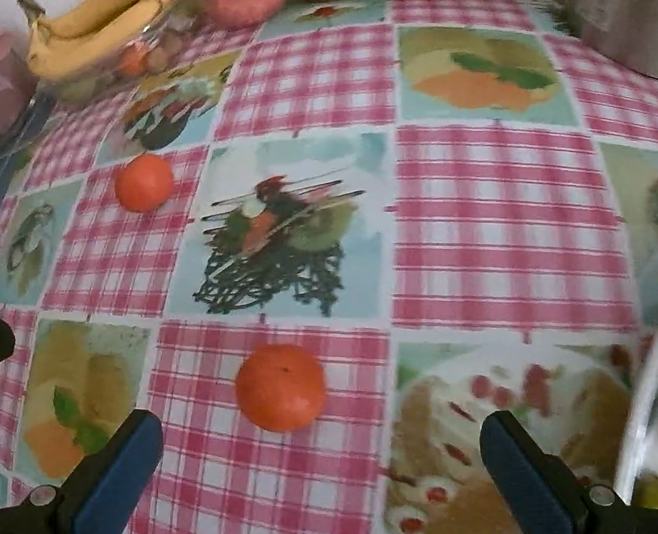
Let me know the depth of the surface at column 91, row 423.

0.175 metres

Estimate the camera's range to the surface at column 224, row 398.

0.166 metres

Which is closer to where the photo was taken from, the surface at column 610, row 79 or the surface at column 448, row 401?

The surface at column 448, row 401

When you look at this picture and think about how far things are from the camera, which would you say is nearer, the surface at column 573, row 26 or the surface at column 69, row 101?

The surface at column 573, row 26

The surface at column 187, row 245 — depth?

0.209 metres

